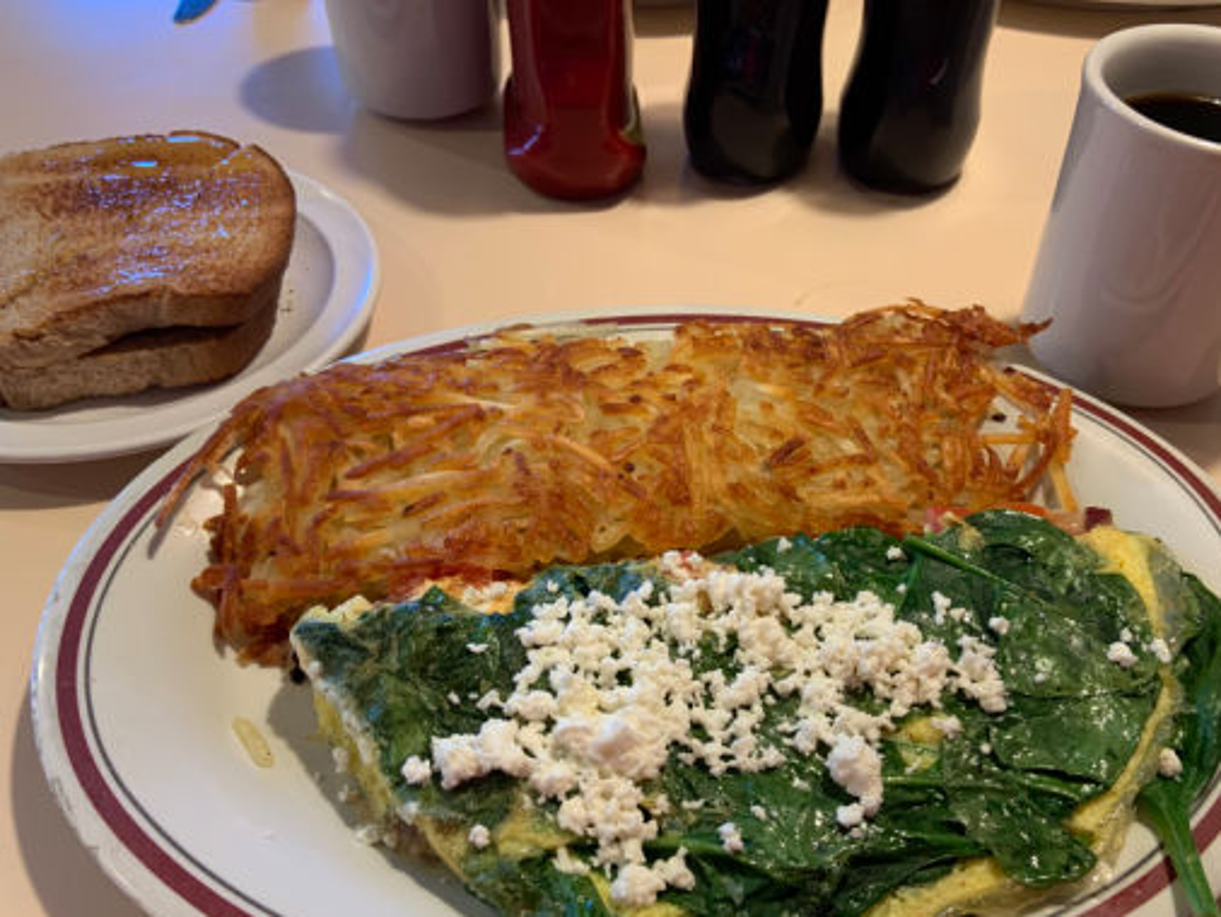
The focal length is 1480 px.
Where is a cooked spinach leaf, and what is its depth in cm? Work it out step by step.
Pixel: (1195, 746)
Opposite edges: (1193, 913), (1212, 594)
Apparent span = √((1212 - 1193)² + (913 - 594)²) = 320 px
Physical span ≈ 7.3 cm
Distance = focal length · physical span / apparent span = 1480 · 7.3 / 320 = 33.8 cm
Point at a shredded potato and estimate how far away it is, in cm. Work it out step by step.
Pixel: (609, 454)
Opposite edges: (160, 520), (1065, 396)
Apparent span = √((1065 - 160)² + (520 - 396)²) = 913 px
Physical span ≈ 24.6 cm
Distance = focal length · physical span / apparent span = 1480 · 24.6 / 913 = 39.9 cm
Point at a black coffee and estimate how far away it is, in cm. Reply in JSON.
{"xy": [1217, 121], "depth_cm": 44.6}
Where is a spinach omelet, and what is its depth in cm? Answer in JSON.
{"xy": [785, 742], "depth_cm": 32.7}
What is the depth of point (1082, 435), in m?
0.416
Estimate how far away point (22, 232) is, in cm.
48.3
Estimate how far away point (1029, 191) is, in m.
0.585
